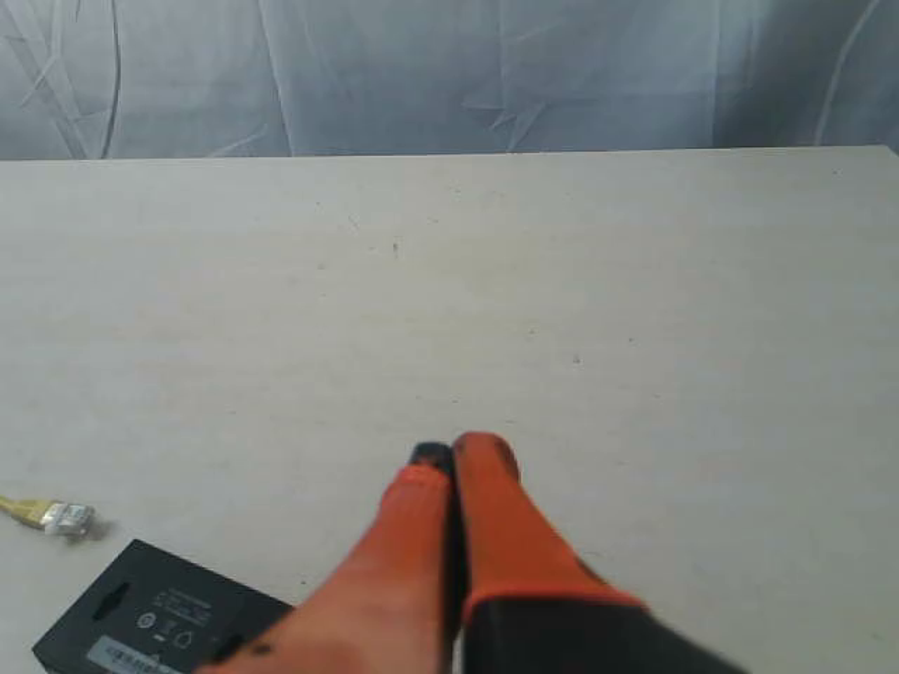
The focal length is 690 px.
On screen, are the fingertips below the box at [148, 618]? no
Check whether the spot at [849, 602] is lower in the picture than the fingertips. yes
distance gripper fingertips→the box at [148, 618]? around 209 millimeters
